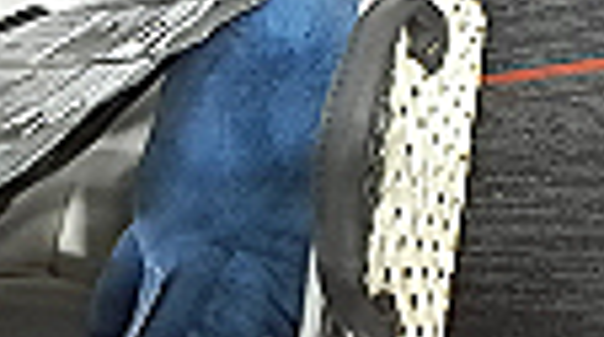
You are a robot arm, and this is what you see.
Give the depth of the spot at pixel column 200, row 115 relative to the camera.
Approximately 25.1 cm.
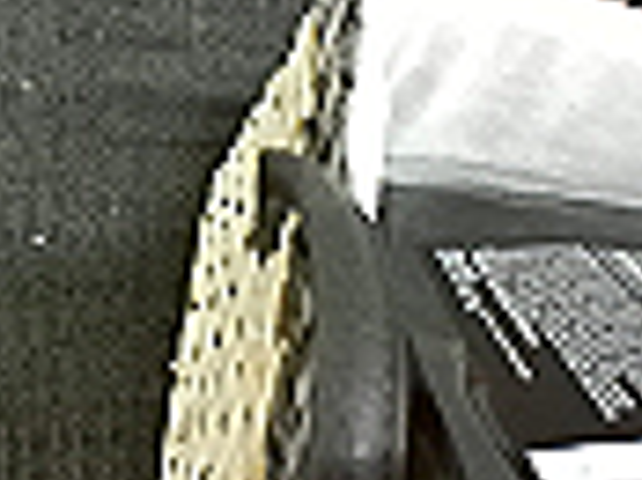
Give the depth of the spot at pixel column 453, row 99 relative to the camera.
Approximately 24.5 cm.
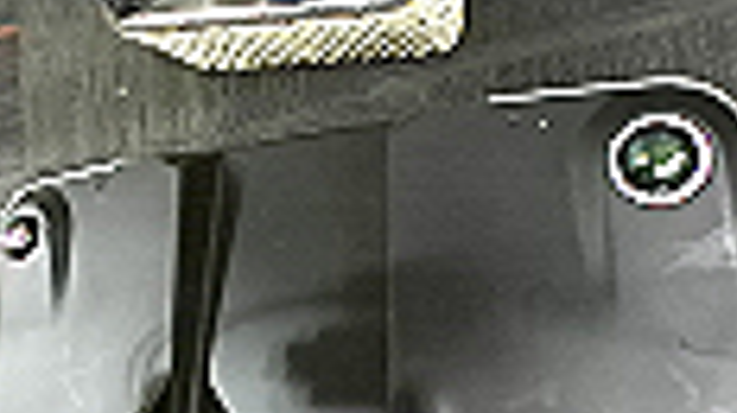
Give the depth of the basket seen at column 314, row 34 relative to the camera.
Approximately 61.0 cm.
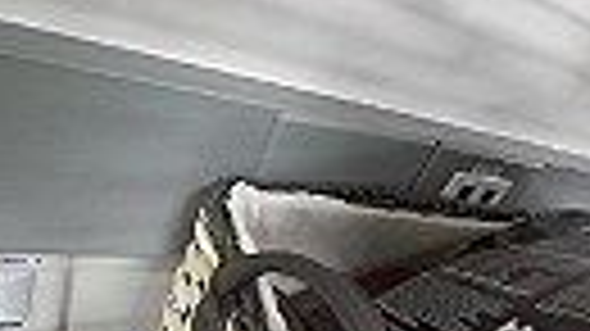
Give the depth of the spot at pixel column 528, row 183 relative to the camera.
Approximately 37.0 cm.
